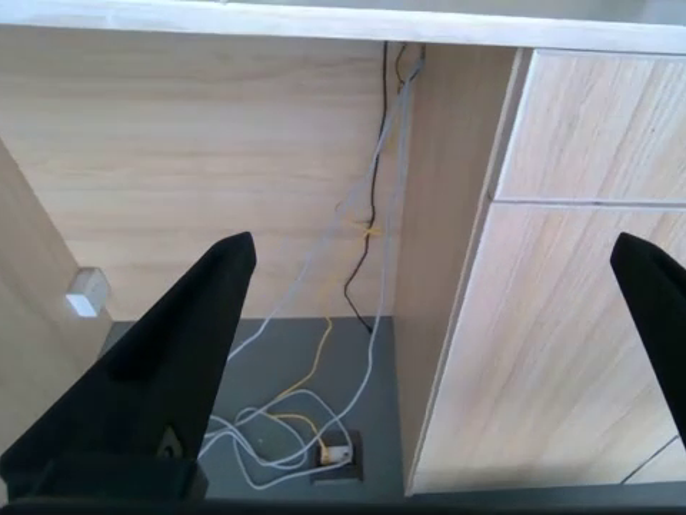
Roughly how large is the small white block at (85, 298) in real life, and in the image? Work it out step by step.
Physical size ≈ 10.6 cm
Edges: (78, 313), (99, 271)
Size in pixels = √((99 − 78)² + (313 − 271)²) = 47 px
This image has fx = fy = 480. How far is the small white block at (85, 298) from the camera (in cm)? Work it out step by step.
Distance = focal length × physical size ÷ size in pixels = 480 × 10.6 ÷ 47 = 108.3 cm
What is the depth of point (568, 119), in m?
0.362
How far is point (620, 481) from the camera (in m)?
1.010
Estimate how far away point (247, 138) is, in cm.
91.6
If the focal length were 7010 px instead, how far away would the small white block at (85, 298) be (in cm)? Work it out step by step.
Distance = focal length × physical size ÷ size in pixels = 7010 × 10.6 ÷ 47 = 1581.0 cm
